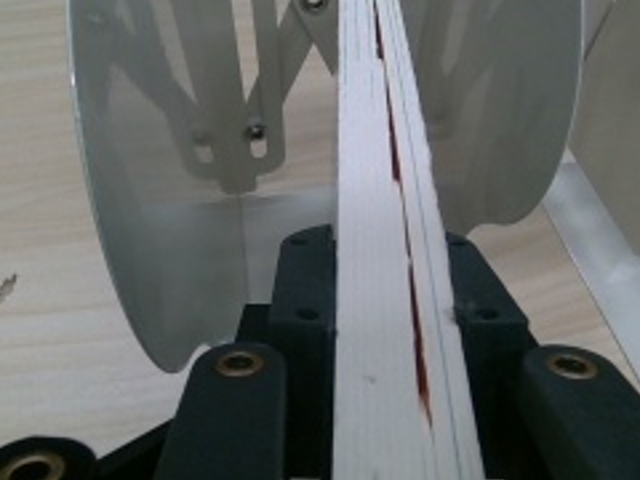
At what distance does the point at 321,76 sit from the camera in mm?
314

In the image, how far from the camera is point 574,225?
0.839 ft

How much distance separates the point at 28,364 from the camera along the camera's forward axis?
217 millimetres

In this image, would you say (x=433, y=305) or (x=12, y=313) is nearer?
(x=433, y=305)

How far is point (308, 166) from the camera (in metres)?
0.276

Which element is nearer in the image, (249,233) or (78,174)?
(249,233)

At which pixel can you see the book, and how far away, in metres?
(388, 329), 0.081 metres

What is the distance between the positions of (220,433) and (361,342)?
25mm

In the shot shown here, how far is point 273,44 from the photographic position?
8.08 inches

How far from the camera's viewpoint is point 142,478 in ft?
0.227

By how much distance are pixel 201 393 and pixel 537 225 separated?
22.1 centimetres

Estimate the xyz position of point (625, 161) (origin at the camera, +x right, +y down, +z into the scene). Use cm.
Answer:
(11.8, -3.0, 22.2)

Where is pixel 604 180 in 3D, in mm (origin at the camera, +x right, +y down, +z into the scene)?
(117, -25, 237)

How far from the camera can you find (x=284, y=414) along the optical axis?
0.215 ft

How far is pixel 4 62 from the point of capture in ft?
1.052

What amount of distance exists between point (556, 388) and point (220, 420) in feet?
0.131

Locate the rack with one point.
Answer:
(161, 156)

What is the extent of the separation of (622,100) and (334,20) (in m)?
0.113

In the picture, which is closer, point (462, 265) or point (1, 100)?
point (462, 265)
